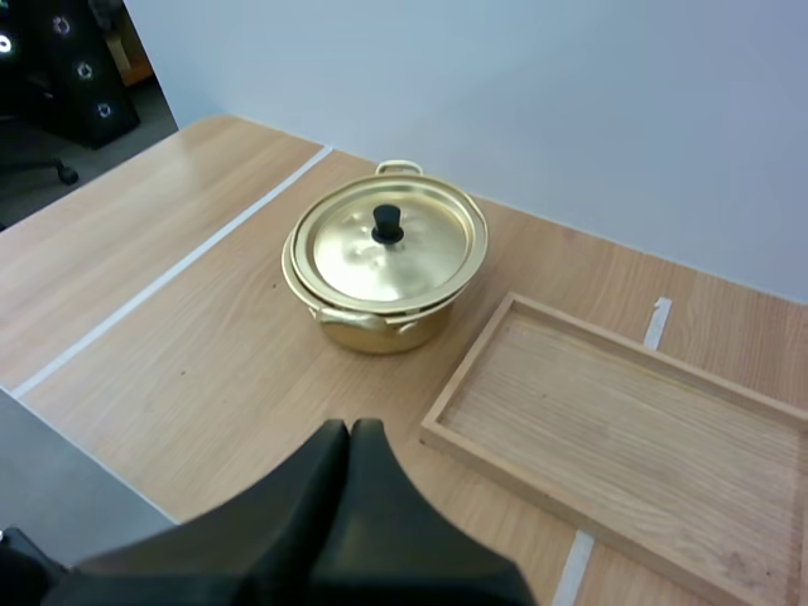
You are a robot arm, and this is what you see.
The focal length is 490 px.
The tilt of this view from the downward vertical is 42°.
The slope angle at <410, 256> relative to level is 7°.
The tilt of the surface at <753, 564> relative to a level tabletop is 1°.
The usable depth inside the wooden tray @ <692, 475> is 1.5 centimeters.
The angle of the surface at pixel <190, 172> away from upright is 90°.
